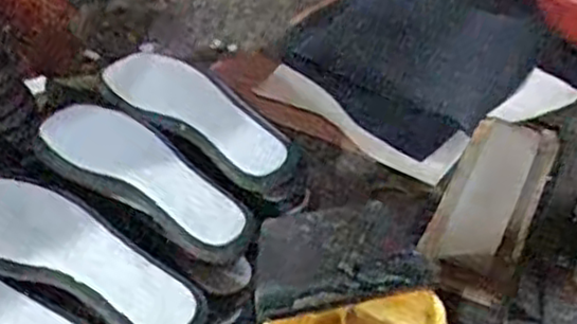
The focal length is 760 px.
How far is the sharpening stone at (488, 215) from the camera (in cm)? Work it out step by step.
Edge pixels: (513, 123), (456, 295)
Actual size ≈ 17.6 cm
Apparent size = √((513 − 456)² + (295 − 123)²) = 181 px
Distance from the camera = focal length × actual size ÷ apparent size = 760 × 17.6 ÷ 181 = 73.9 cm
